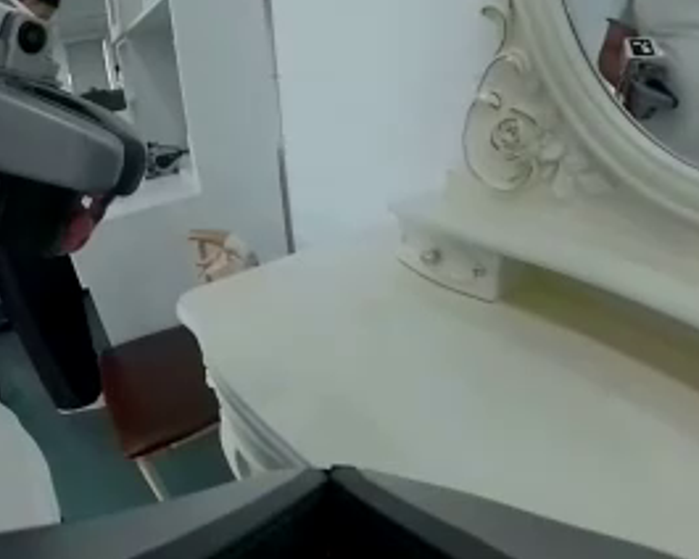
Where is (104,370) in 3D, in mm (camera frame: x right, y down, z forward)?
(-639, 237, 923)

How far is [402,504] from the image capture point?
0.284ft

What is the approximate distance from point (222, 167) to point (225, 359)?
758 mm

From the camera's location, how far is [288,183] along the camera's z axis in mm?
1165

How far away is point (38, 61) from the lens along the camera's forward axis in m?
0.17

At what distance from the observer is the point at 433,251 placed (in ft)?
1.72

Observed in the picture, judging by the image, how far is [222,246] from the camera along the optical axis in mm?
960

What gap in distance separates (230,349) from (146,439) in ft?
1.66

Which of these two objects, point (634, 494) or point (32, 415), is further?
point (32, 415)

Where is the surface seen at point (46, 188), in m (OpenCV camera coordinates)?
(-0.145, -0.044, 0.161)

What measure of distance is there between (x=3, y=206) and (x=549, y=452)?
41.0 centimetres

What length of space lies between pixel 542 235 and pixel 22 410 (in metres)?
1.89

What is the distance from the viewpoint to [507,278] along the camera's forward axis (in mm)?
484

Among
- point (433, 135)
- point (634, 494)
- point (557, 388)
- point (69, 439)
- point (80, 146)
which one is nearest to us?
point (80, 146)

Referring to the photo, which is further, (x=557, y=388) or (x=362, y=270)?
(x=362, y=270)

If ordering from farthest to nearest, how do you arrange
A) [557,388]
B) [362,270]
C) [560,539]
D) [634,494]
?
[362,270] → [557,388] → [634,494] → [560,539]

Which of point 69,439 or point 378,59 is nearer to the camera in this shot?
point 378,59

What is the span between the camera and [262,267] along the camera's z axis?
611 millimetres

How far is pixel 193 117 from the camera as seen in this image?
931 mm

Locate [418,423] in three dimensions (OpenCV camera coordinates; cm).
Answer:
(6.0, 12.6, 33.4)

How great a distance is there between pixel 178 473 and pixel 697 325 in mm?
1239

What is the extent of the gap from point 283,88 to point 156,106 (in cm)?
70.8

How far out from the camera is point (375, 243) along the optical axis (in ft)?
2.19
